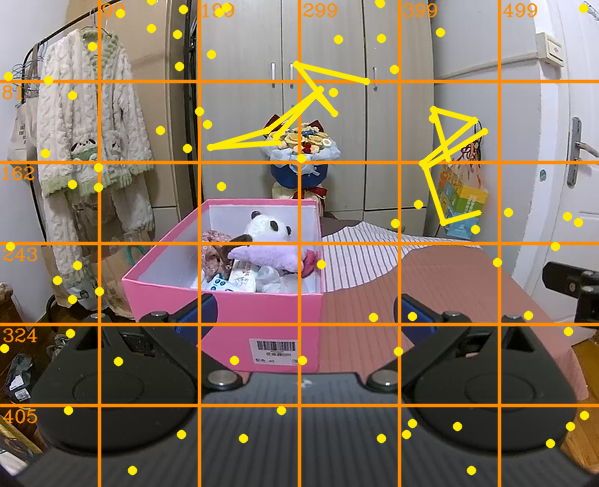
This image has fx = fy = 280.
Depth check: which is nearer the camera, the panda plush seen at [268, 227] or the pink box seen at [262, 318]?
the pink box
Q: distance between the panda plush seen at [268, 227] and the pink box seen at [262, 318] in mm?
217 millimetres
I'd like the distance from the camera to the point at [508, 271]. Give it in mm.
719 millimetres
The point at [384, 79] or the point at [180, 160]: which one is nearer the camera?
the point at [384, 79]
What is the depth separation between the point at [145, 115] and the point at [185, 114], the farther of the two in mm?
166 millimetres
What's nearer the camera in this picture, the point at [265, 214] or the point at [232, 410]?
the point at [232, 410]
